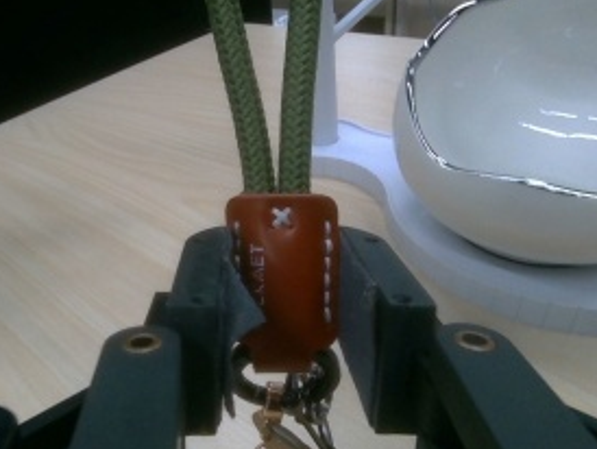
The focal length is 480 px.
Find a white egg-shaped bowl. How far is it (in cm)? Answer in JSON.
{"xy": [561, 127], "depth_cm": 23.5}
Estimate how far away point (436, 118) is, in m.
0.231
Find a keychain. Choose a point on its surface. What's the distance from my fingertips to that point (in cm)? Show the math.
Where the fingertips would meet: at (276, 262), depth ≈ 11.2 cm
Keychain: at (282, 269), depth ≈ 8.4 cm
Forward = object depth - fingertip depth = 8.4 - 11.2 = -2.8 cm
Right of the fingertips ≈ -0.1 cm
Down from the fingertips ≈ -0.1 cm
Straight-line distance = √(forward² + right² + down²) = √((-2.8)² + (-0.1)² + (-0.1)²) = 2.8 cm
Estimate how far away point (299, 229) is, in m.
0.082
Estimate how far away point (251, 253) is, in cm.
8.4
